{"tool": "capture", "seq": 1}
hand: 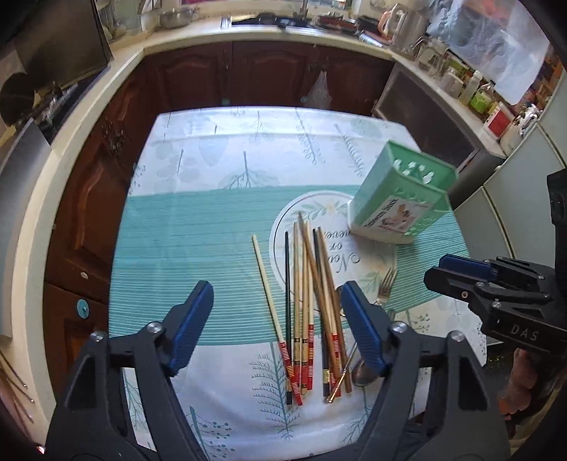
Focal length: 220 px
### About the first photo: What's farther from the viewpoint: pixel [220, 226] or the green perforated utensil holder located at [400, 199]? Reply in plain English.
Pixel [220, 226], I'd say.

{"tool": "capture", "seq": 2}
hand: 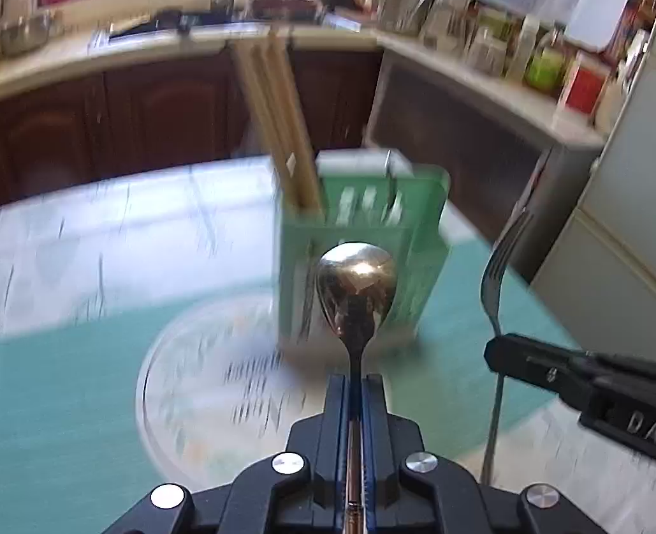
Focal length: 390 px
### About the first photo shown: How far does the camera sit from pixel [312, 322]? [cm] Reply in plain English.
Maybe 24.5 cm.

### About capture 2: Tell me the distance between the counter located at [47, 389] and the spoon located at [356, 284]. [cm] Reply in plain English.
About 30.4 cm.

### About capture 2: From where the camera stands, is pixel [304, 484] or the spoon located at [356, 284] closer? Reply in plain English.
That's pixel [304, 484].

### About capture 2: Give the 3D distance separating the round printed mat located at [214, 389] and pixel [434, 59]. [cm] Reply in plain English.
About 89.7 cm.

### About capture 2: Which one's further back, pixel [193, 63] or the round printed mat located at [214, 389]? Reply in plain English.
Pixel [193, 63], it's more distant.

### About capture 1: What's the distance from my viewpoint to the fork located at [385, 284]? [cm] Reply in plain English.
The fork located at [385, 284] sits about 29.7 cm away.

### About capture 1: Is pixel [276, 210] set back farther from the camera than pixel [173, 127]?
nope

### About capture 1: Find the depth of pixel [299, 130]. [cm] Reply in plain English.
Roughly 44.3 cm.

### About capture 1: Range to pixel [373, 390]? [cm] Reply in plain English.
Looks like 20.4 cm.

